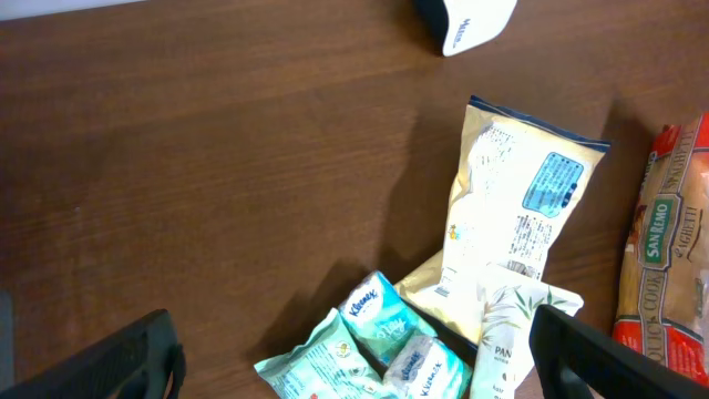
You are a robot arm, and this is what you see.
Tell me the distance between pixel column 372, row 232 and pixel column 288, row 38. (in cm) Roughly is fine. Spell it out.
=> twenty-four centimetres
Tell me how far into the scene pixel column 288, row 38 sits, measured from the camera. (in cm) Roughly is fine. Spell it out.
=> forty-one centimetres
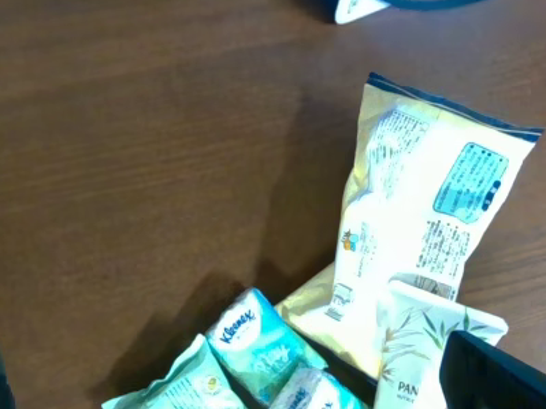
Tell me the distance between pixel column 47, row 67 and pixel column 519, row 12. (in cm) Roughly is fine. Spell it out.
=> forty-six centimetres
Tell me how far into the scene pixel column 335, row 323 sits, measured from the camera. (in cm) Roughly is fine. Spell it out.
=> thirty-one centimetres
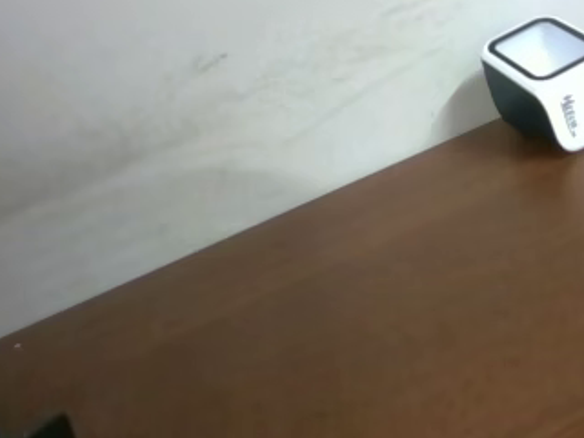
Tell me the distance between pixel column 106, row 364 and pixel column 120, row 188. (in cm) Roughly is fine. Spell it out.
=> nineteen centimetres
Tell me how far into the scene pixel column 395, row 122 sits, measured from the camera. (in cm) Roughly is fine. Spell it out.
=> sixty-two centimetres
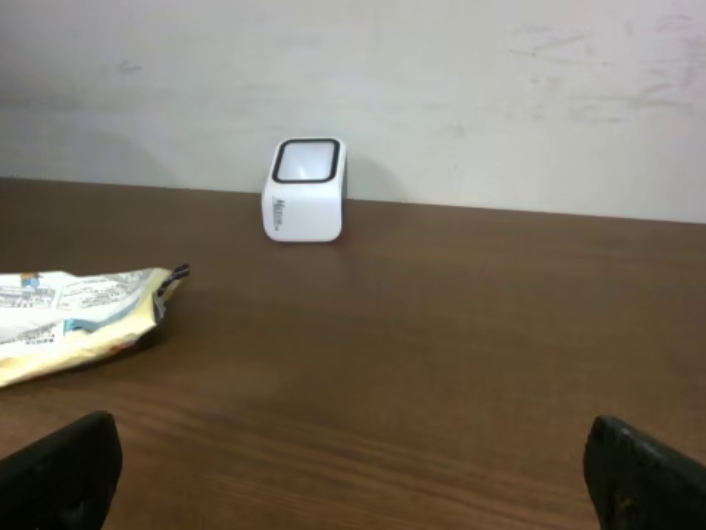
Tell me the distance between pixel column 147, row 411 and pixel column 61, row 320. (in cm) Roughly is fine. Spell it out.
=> eleven centimetres
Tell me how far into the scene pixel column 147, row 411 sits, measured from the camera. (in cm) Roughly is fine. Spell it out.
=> thirty-three centimetres
